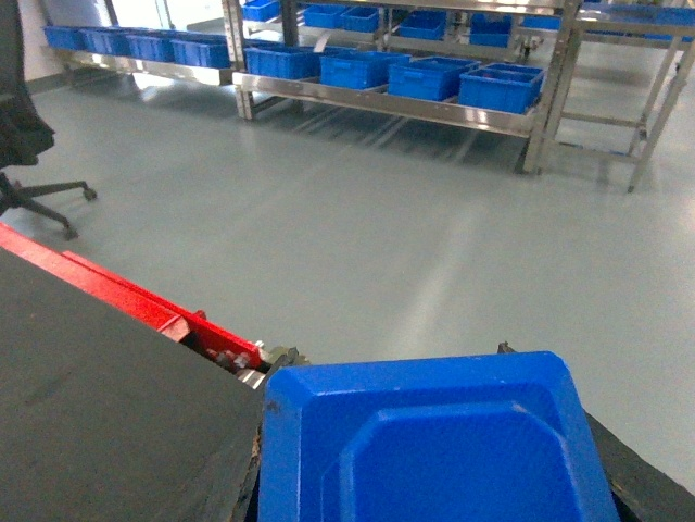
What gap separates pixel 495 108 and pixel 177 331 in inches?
87.77

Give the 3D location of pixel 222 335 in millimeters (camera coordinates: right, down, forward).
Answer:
(-142, 67, 459)

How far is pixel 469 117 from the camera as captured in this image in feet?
7.725

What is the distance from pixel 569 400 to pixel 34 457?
425mm

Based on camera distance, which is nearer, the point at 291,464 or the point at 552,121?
the point at 291,464

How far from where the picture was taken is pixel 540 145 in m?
2.429

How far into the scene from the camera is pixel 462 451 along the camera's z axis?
0.203ft

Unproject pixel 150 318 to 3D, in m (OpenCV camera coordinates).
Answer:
(-0.226, 0.051, 0.478)

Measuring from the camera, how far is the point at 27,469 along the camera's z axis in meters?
0.341

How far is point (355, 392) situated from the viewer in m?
0.063

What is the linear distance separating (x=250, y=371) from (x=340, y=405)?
39.7 cm

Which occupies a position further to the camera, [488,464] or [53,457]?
[53,457]

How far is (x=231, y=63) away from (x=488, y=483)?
3.306 m

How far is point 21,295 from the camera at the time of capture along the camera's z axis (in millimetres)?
502

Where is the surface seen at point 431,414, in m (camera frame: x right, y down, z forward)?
(0.010, 0.020, 0.062)

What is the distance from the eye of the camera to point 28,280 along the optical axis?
524 mm

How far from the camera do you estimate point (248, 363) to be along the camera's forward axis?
0.451m

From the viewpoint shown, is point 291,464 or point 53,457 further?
point 53,457

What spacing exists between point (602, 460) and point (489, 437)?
18 millimetres

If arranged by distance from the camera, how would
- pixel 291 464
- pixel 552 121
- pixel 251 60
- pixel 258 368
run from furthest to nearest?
pixel 251 60, pixel 552 121, pixel 258 368, pixel 291 464

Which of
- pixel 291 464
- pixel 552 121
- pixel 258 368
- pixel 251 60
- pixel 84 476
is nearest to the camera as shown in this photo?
pixel 291 464

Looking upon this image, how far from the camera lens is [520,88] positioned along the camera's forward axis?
7.169ft

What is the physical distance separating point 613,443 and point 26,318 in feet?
1.859
